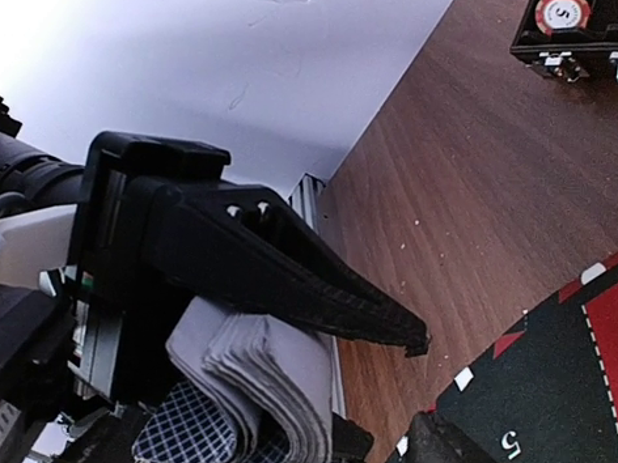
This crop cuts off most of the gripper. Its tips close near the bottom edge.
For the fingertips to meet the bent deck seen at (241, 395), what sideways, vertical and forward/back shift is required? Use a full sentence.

The fingertips need to go 0.006 meters left, 0.014 meters up and 0.002 meters forward.

